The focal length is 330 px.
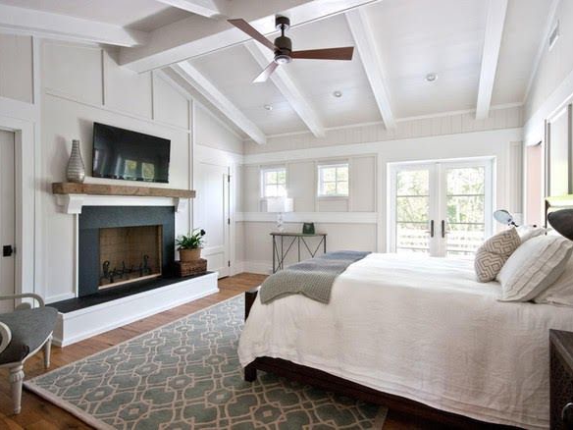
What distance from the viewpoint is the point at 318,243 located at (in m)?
5.75

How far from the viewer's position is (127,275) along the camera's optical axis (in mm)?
4559

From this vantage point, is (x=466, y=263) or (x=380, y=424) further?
(x=466, y=263)

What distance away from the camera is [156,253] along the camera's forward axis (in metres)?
4.80

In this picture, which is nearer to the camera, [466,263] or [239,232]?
[466,263]

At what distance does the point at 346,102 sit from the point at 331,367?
152 inches

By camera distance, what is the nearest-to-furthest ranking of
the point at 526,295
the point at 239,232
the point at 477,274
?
the point at 526,295 → the point at 477,274 → the point at 239,232

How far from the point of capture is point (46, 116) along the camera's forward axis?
346 centimetres

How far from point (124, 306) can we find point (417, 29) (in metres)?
4.35

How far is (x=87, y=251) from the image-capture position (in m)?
3.82

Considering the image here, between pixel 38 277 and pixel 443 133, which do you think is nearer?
pixel 38 277

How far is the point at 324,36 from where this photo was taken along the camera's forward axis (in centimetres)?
364

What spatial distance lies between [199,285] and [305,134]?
10.2ft

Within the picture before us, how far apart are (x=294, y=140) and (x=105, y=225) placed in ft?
11.0

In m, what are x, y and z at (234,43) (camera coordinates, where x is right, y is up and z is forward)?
(-0.54, 1.78, 3.40)

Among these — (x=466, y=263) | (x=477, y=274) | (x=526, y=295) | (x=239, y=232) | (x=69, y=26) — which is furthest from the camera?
(x=239, y=232)

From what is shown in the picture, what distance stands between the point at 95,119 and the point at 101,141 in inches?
10.9

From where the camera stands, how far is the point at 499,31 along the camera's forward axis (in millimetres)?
3057

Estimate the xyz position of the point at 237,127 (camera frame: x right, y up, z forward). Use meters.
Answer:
(-0.86, 1.57, 5.85)

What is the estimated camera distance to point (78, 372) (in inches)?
103

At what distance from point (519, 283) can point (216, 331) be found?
2.73m

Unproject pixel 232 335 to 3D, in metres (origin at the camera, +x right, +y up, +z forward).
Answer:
(-0.54, -1.21, 3.29)

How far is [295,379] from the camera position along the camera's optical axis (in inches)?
88.9
